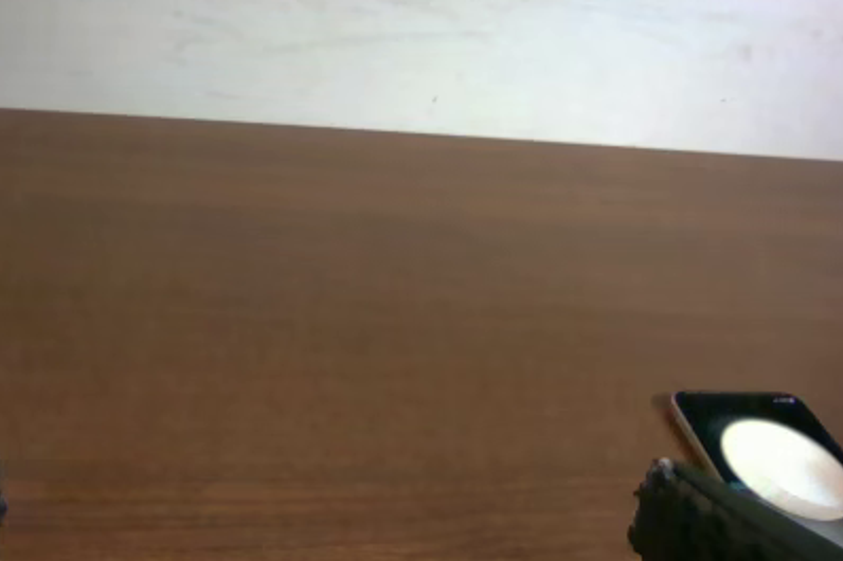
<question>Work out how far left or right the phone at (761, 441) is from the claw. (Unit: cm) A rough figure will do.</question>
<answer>Looks like 21 cm right.</answer>
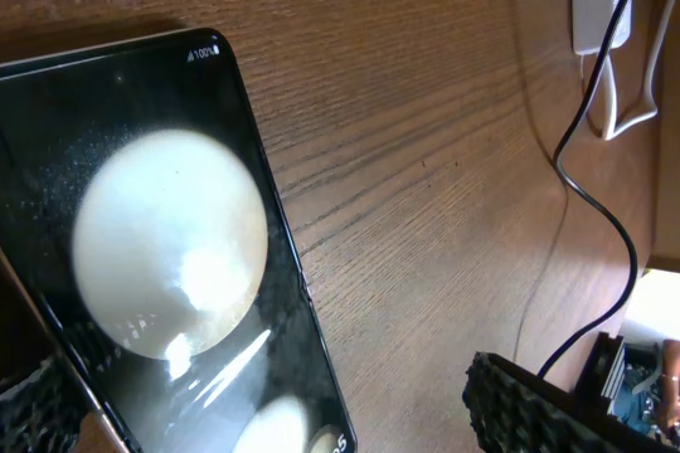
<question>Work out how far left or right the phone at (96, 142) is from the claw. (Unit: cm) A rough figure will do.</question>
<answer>Looks like 4 cm left.</answer>
